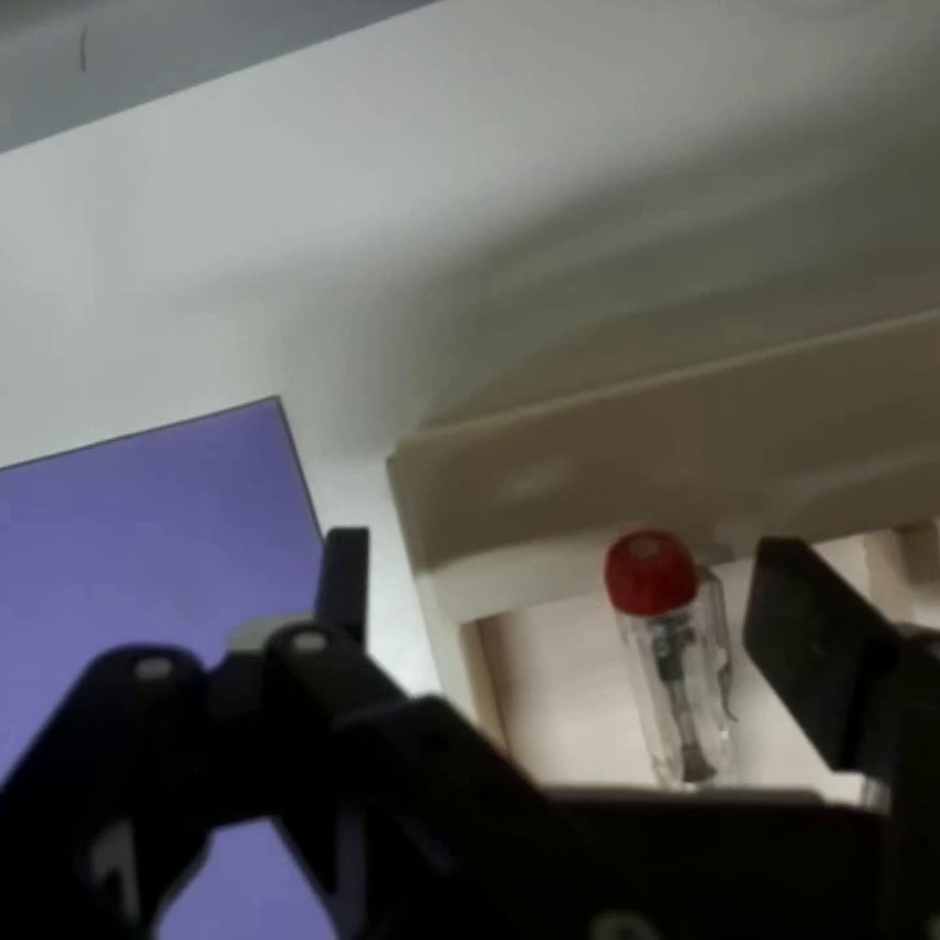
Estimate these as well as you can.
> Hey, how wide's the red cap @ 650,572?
~1.6 centimetres
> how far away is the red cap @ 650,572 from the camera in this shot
~17.4 centimetres
